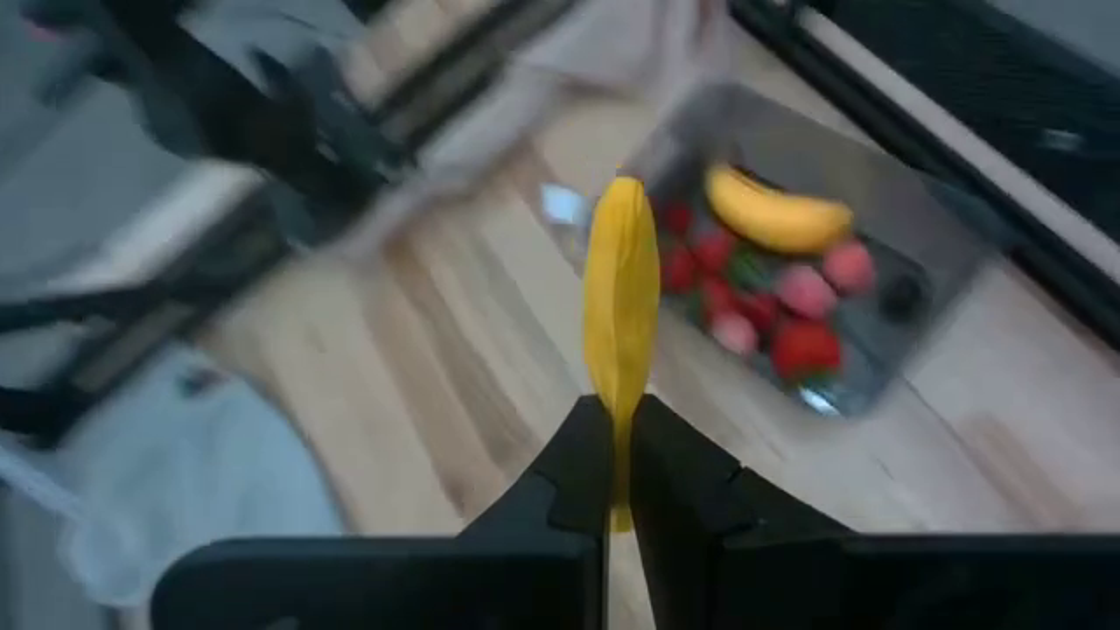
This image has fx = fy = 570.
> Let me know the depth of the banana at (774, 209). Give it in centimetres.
37.3 centimetres
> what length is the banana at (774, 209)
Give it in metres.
0.095 metres
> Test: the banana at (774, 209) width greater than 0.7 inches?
Yes
